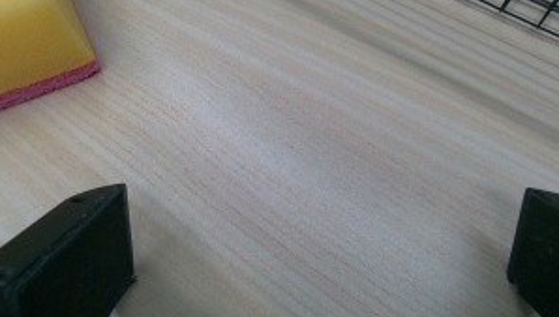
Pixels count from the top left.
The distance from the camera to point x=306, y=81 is 12.5cm.
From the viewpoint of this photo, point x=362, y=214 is 10.4cm away.
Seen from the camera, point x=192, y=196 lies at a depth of 10.8cm.
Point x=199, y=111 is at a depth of 12.0cm.
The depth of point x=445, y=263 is 9.8cm.
